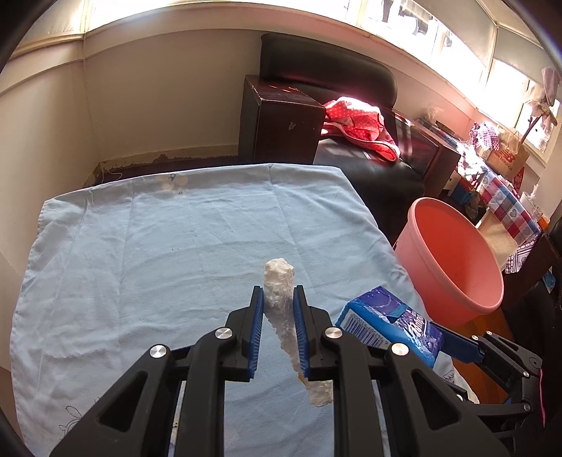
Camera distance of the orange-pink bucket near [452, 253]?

33.4 centimeters

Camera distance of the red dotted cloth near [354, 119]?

79.2 centimeters

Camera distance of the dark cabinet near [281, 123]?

51.2 centimeters

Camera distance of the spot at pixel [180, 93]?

89.2 centimeters

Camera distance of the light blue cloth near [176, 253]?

21.6 centimeters

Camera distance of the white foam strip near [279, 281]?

12.3 centimeters

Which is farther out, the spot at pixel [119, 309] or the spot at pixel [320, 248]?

The spot at pixel [320, 248]

